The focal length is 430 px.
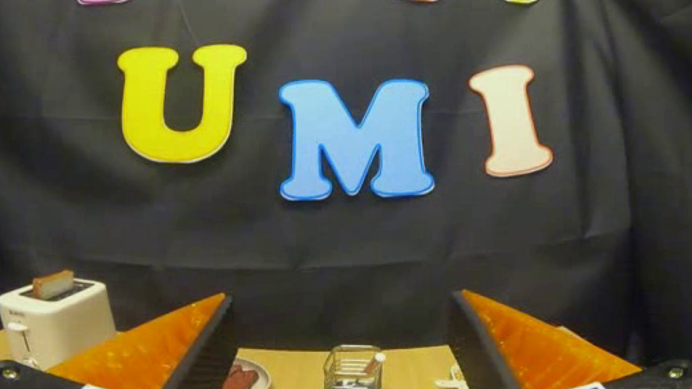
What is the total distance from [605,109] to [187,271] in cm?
98.5

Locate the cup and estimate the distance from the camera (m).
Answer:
(353,379), 0.527 m

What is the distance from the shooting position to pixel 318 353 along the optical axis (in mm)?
744

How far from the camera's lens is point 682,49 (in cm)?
58.6

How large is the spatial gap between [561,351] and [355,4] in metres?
0.985

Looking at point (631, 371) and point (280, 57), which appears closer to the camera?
point (631, 371)

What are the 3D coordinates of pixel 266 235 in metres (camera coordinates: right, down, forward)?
(-0.165, 0.102, 0.898)

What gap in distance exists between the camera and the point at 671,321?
0.599m

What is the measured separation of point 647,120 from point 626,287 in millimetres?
397

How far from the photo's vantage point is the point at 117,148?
3.045 ft

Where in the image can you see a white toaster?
[55,320]

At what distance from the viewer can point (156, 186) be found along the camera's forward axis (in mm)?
918

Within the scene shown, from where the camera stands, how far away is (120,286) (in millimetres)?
904

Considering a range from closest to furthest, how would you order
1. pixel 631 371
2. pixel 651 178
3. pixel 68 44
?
pixel 631 371 → pixel 651 178 → pixel 68 44

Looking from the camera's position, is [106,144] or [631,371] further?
[106,144]

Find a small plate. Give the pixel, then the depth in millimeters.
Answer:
(243, 385), 574 millimeters

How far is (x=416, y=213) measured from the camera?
88.2 centimetres

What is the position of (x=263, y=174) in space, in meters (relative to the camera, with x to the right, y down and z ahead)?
(-0.174, -0.046, 0.908)

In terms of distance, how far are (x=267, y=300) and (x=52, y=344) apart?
0.465 m

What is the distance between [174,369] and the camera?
0.332 feet
